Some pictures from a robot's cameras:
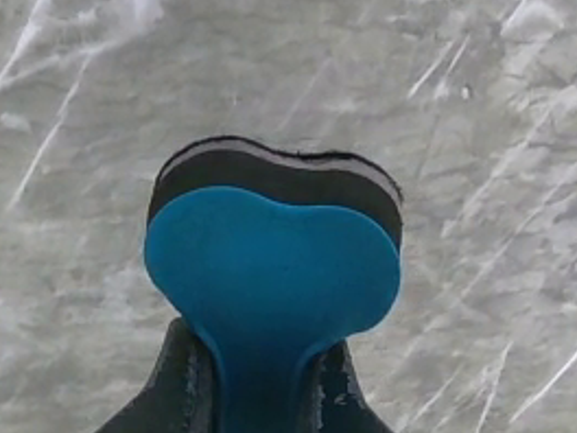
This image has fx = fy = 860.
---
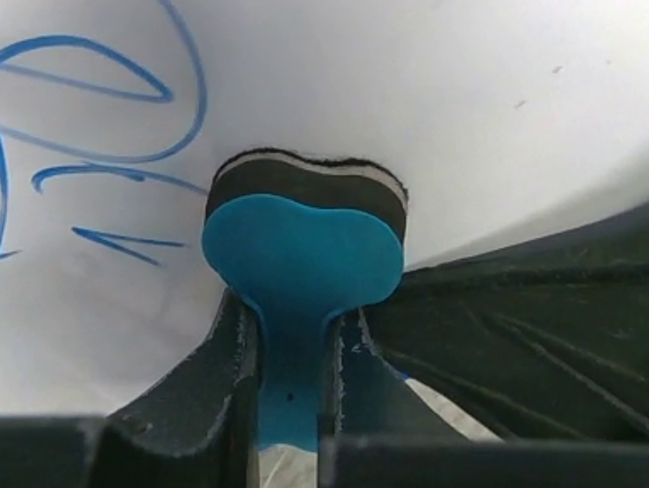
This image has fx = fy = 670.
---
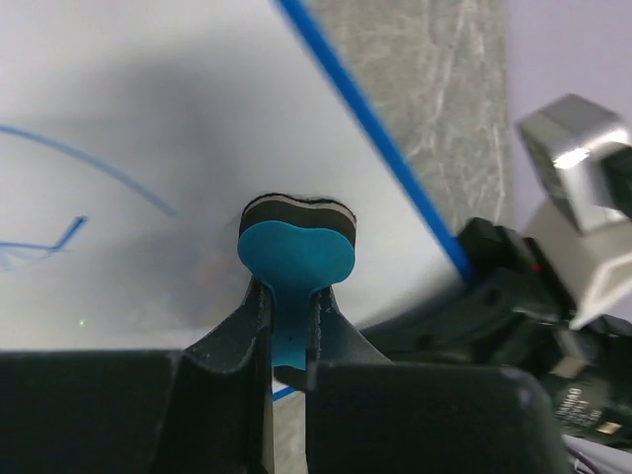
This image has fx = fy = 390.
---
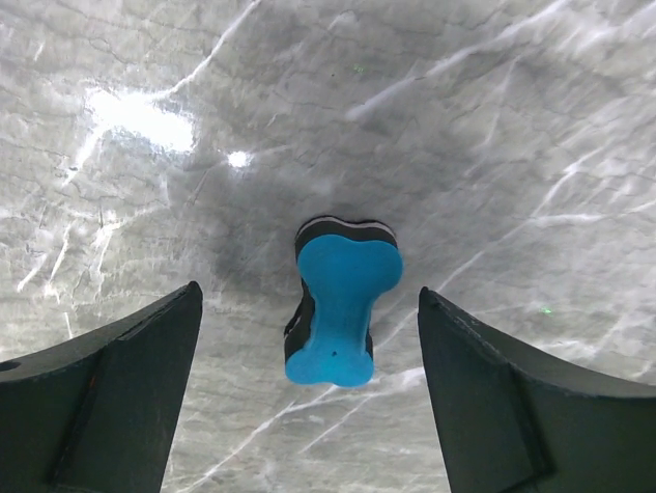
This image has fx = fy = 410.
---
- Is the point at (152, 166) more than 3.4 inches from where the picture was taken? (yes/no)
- yes
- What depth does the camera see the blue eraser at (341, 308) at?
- 5.9 inches
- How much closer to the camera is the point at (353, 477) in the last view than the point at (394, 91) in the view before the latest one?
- 4.7 inches
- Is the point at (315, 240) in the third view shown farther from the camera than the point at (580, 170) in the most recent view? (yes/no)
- no
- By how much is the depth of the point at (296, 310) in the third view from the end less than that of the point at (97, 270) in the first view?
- 7.0 inches
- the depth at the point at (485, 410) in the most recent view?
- 3.5 inches
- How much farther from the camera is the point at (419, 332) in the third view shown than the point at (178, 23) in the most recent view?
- 1.7 inches
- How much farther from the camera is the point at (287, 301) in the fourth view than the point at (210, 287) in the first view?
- 2.2 inches
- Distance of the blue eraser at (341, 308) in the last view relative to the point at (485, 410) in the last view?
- 2.7 inches
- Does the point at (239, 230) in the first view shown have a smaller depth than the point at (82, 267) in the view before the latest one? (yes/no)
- yes
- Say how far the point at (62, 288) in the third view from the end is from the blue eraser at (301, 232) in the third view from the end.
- 2.5 inches
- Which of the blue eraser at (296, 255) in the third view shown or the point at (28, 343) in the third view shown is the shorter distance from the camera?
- the blue eraser at (296, 255) in the third view shown
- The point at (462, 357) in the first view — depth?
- 14.7 inches
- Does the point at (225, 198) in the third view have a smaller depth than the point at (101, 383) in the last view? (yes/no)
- no
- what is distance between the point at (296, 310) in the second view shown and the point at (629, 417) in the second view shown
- 3.0 inches
